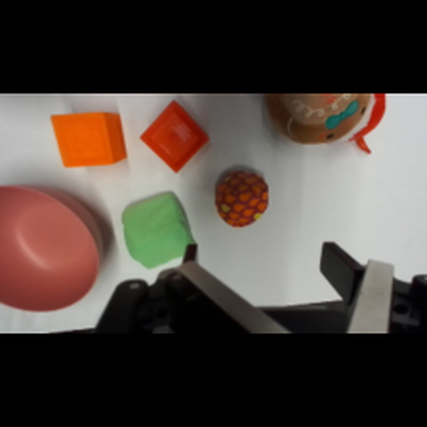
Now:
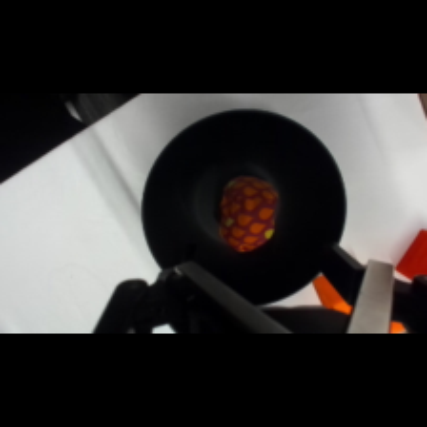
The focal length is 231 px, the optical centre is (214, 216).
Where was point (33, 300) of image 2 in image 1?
out of view
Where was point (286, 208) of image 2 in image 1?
out of view
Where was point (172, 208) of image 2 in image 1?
out of view
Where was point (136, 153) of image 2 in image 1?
out of view
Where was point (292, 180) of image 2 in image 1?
out of view
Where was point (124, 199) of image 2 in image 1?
out of view
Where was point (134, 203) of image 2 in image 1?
out of view
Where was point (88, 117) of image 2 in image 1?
out of view
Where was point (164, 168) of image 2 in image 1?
out of view
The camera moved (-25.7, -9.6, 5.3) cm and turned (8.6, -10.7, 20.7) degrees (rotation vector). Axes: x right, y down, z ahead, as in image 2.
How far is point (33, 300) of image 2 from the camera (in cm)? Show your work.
Match in image 1: out of view, so can't triangulate
Depth ≈ 29.4 cm
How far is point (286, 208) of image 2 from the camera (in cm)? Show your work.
Match in image 1: out of view, so can't triangulate
Depth ≈ 25.0 cm
